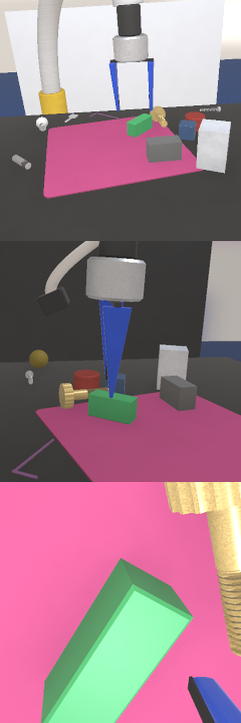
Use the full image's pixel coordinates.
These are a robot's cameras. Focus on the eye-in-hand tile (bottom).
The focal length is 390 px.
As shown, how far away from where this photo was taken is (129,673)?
138 millimetres

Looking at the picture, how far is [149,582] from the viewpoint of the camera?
14.4 centimetres

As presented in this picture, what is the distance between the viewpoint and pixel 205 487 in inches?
4.65

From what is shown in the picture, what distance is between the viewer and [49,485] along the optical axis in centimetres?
14.3

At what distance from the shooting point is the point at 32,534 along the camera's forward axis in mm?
149

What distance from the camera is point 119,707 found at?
0.471 ft

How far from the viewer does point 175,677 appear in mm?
182

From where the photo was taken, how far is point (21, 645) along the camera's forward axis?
0.545ft
